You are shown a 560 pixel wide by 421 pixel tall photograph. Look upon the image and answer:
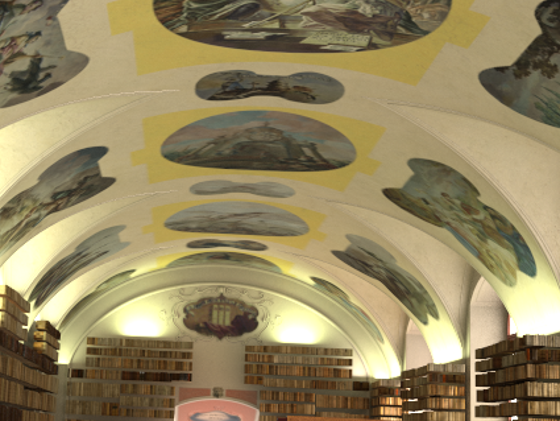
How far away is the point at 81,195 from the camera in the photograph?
2387 cm

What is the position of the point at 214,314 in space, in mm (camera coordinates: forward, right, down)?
(38038, -2158, 3388)

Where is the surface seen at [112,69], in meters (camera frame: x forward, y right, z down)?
(17.04, -2.46, -2.08)

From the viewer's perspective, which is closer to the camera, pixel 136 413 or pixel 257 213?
pixel 257 213

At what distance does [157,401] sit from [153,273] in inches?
167

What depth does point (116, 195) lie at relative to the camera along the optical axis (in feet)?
83.2

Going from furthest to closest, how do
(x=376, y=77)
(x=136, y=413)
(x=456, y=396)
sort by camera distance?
(x=136, y=413)
(x=456, y=396)
(x=376, y=77)

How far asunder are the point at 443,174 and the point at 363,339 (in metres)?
17.4

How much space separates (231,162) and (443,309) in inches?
297

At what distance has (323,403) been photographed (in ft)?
121

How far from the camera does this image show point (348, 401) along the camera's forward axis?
37.1 m

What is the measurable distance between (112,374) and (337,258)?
8812mm

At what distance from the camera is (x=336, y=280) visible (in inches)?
1402

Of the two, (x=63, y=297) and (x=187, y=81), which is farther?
(x=63, y=297)

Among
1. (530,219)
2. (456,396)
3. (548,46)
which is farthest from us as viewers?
(456,396)

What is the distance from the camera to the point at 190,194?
27.3 m

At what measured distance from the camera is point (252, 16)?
15982 mm

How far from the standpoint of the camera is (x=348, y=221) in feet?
92.1

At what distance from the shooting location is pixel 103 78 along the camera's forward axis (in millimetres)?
17298

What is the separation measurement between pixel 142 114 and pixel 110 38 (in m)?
4.11

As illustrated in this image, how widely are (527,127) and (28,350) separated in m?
14.8

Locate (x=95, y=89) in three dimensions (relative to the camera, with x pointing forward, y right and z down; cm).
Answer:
(1765, -281, -185)

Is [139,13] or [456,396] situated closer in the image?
[139,13]
